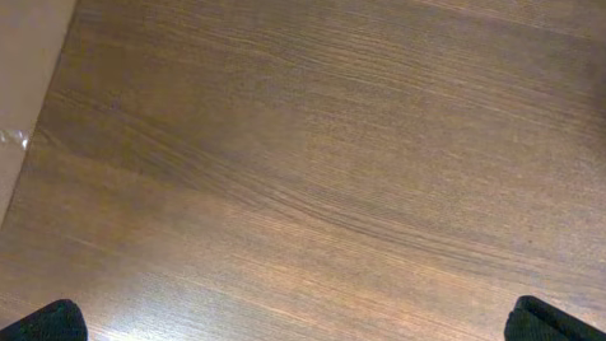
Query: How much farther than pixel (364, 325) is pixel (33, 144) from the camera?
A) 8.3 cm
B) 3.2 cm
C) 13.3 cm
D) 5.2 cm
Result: A)
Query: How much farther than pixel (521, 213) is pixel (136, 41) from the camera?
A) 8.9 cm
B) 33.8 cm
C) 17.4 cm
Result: A)
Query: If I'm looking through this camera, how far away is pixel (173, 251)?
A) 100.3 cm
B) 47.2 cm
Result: B)
